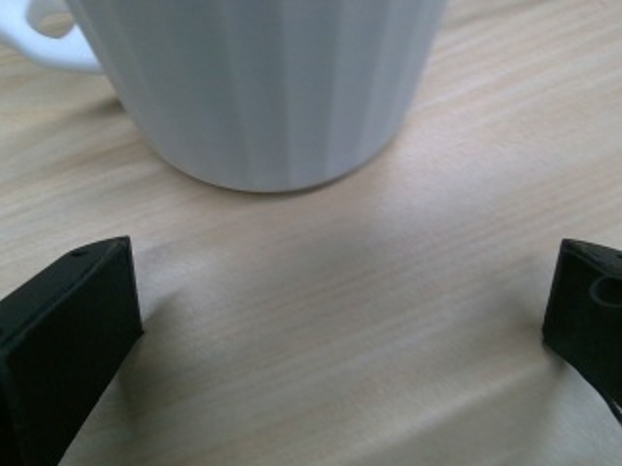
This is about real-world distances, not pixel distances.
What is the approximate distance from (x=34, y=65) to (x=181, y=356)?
0.111 meters

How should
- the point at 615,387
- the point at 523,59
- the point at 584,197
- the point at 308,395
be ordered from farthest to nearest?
the point at 523,59 → the point at 584,197 → the point at 308,395 → the point at 615,387

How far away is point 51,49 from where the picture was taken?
0.102 metres

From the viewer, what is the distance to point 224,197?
11.4cm

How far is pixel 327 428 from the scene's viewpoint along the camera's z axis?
90mm

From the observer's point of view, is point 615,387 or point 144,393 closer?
point 615,387

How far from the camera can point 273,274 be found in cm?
10.5

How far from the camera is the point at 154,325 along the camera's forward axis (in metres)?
0.099

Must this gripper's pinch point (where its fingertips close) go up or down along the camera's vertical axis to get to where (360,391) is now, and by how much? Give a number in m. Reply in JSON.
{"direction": "down", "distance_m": 0.027}

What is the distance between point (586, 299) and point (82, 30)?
0.108 meters

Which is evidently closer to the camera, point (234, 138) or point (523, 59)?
point (234, 138)

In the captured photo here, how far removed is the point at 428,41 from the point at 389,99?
0.58 inches

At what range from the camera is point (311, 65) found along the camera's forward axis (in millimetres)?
74

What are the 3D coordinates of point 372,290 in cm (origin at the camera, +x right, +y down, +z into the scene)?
(1.5, 1.4, 10.3)

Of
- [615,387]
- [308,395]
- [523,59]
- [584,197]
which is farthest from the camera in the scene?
[523,59]

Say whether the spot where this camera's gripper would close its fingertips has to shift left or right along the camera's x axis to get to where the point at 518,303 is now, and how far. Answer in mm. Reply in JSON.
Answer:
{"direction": "right", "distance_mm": 42}

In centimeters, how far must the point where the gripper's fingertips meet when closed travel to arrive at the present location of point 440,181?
3.5

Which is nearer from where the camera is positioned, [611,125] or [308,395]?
[308,395]

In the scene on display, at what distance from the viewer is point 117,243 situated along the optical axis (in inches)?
3.19

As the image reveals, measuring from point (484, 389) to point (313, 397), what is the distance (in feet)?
0.124

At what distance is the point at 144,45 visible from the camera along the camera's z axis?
7.2 cm

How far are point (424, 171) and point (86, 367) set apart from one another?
9.3 centimetres

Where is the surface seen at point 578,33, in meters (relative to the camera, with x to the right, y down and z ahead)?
(0.089, -0.067, 0.141)

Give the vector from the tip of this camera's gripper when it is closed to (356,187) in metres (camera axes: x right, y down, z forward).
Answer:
(0.005, -0.020, 0.002)

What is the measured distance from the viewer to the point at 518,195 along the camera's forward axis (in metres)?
0.115

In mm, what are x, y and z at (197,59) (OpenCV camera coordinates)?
(-19, -30, 71)

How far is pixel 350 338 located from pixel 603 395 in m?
0.048
